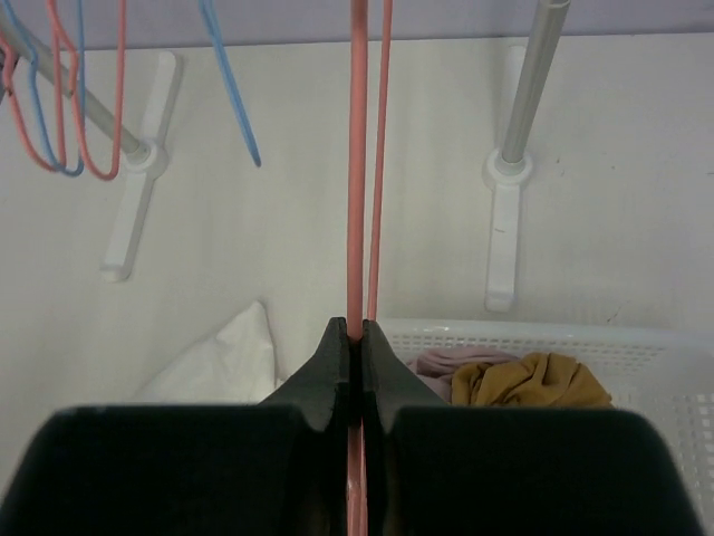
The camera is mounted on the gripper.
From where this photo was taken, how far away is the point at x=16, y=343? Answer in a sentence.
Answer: The camera is 57.5 centimetres from the point at x=16, y=343.
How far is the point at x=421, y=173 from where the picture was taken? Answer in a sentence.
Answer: I'd say 57.7 centimetres.
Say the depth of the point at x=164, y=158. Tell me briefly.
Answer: Maybe 62.8 centimetres.
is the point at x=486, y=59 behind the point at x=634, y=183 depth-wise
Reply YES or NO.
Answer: YES.
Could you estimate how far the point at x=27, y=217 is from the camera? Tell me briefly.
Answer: Roughly 63.8 centimetres.
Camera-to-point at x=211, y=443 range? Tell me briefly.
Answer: Close to 3.2 centimetres.
